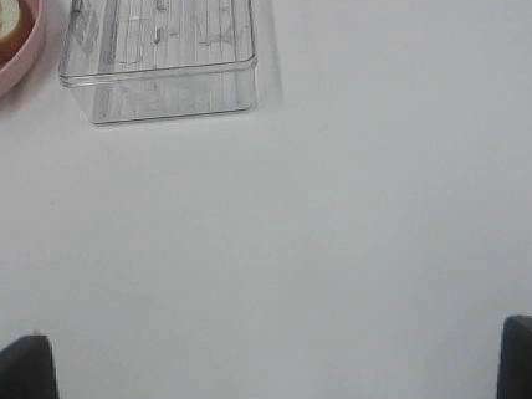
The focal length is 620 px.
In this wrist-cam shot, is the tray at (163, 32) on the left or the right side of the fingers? Left.
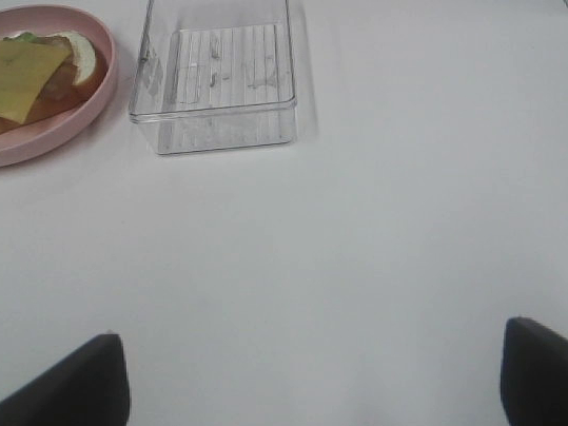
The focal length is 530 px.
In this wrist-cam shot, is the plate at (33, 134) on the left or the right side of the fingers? Left.
